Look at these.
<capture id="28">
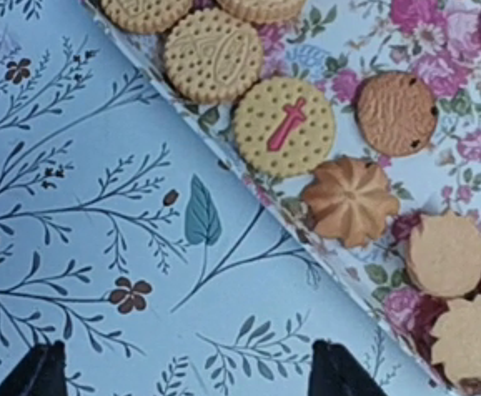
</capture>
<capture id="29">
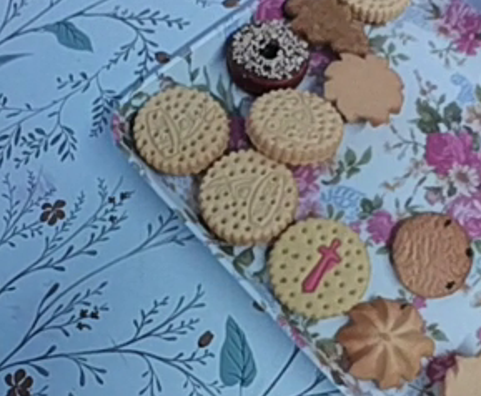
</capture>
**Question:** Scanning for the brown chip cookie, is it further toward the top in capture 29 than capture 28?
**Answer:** No

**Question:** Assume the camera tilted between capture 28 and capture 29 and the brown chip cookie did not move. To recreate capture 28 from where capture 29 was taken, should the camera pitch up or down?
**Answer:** Down

